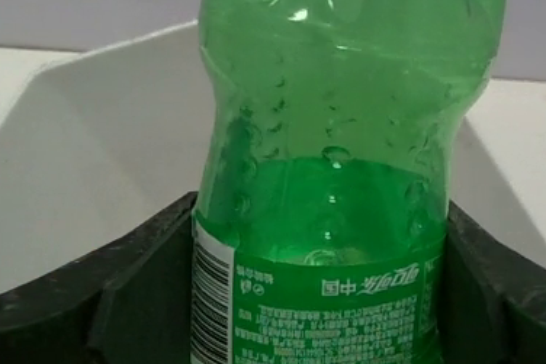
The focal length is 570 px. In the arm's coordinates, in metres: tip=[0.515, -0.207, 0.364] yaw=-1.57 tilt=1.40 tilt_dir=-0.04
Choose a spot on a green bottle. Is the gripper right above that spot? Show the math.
Green bottle: at (328, 228)
Going straight down, the gripper lands at: (318, 208)
Gap right in the picture ≈ -0.004 m
Gap up in the picture ≈ -0.019 m
Picture right, in the arm's axes = (cos(yaw), sin(yaw)) = (cos(-1.57), sin(-1.57)) = (0.001, -1.000)
Picture up, in the arm's axes = (-sin(yaw), cos(yaw)) = (1.000, 0.001)
Move = gap right × picture right + gap up × picture up = -0.004 × (0.001, -1.000) + (-0.019) × (1.000, 0.001) = (-0.019, 0.004) m
Goal = tip + move = (0.515, -0.207) + (-0.019, 0.004) = (0.496, -0.203) m
Length of the move = √((-0.019)² + 0.004²) = 0.019 m
Lined up (within 0.02 m)? 0.019 < 0.02, so yes
